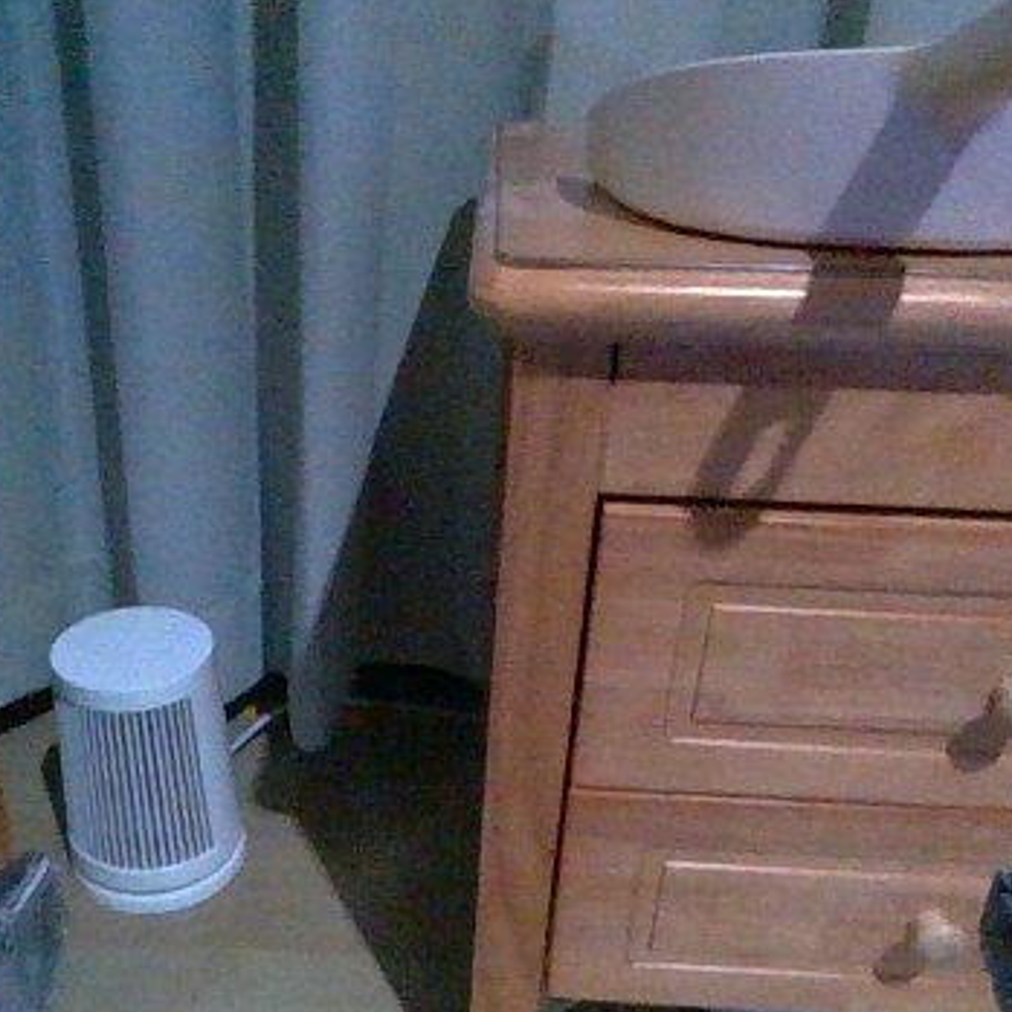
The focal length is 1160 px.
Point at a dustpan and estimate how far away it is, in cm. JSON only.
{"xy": [856, 152], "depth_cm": 38.4}
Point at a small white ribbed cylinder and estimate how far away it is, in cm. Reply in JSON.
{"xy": [146, 758], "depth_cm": 77.4}
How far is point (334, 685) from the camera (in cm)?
88.6
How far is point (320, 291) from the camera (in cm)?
70.3
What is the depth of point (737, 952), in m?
0.559
